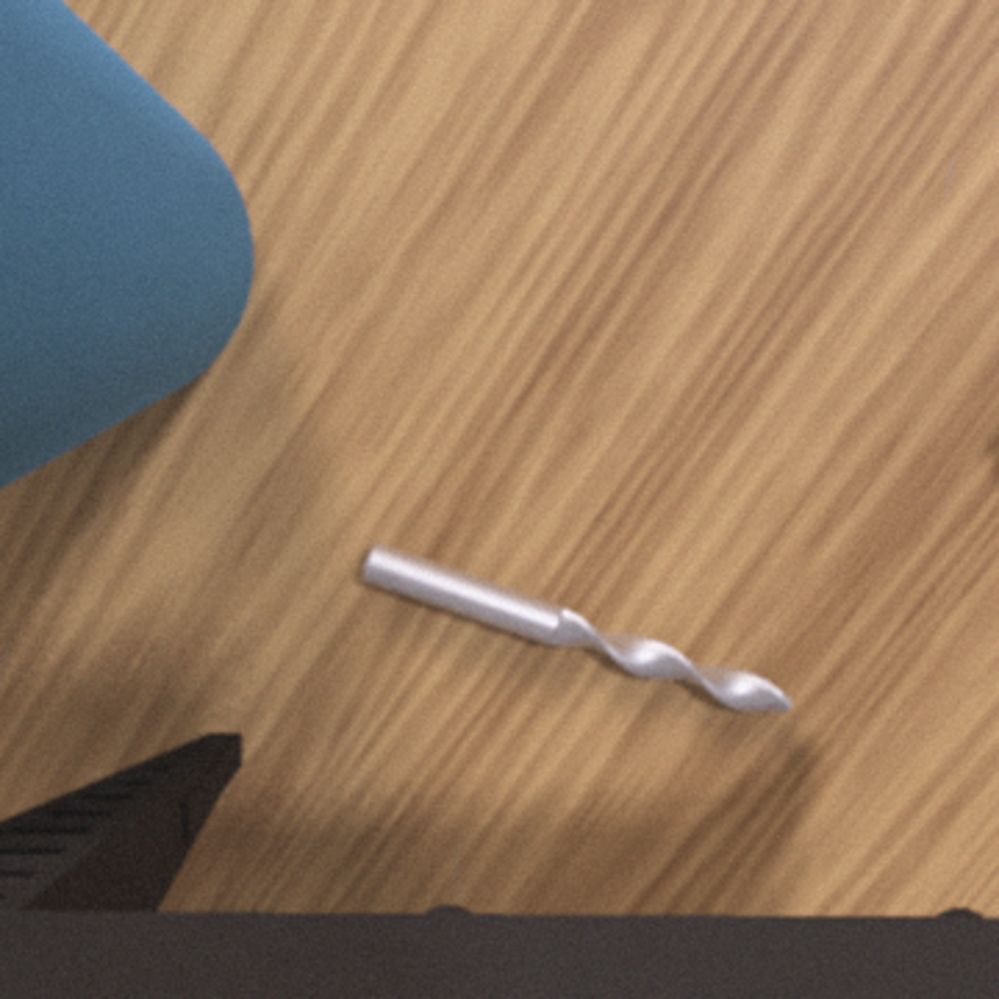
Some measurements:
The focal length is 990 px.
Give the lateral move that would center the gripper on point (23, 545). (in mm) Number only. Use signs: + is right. -103
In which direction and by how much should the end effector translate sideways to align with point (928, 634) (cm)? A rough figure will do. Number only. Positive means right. +6
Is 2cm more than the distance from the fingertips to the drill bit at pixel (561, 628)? nope
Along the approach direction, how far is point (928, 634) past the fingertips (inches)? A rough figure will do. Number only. 2
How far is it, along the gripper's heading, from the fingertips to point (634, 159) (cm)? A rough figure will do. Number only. 4
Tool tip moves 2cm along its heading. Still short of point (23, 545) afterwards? yep
